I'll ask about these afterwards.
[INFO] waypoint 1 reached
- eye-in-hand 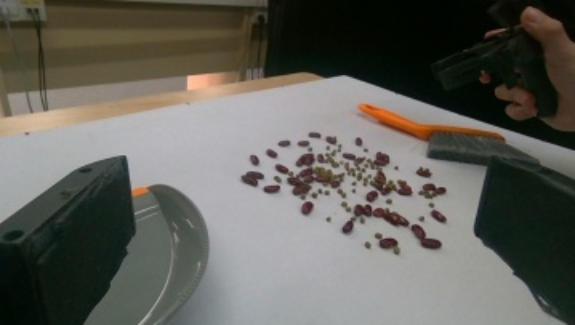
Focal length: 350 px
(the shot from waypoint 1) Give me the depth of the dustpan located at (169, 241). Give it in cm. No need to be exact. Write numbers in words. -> Twenty-four centimetres
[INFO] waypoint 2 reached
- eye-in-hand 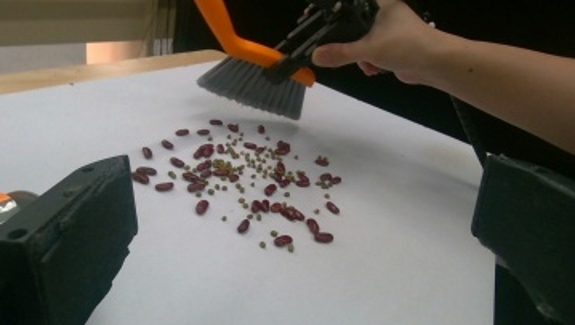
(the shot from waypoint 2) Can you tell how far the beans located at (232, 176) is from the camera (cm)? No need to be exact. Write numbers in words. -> Thirty-three centimetres
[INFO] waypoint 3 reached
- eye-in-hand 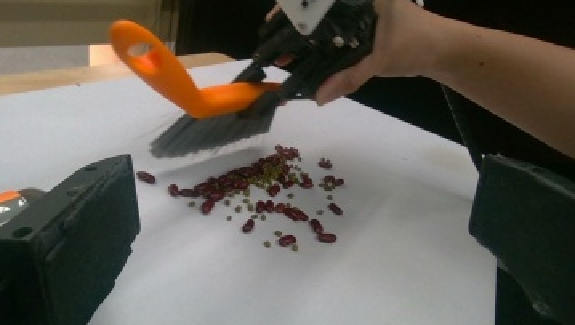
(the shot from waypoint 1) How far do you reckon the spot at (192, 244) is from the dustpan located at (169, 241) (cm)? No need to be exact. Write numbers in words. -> Three centimetres
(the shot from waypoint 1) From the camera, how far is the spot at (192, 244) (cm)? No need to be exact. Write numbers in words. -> Twenty-three centimetres
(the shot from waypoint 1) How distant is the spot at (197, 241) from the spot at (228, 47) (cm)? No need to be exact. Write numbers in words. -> One hundred seventy-six centimetres
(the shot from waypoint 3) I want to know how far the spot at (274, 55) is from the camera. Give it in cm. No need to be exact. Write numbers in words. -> Thirty centimetres
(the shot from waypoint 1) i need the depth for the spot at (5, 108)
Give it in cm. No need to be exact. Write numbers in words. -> One hundred twenty-nine centimetres
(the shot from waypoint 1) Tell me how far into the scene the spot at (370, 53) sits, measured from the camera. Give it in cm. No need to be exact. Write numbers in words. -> One hundred eighteen centimetres
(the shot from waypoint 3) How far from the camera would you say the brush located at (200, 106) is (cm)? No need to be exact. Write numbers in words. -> Twenty-six centimetres
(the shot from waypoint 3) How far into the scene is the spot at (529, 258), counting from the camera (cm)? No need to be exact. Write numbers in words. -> Eight centimetres
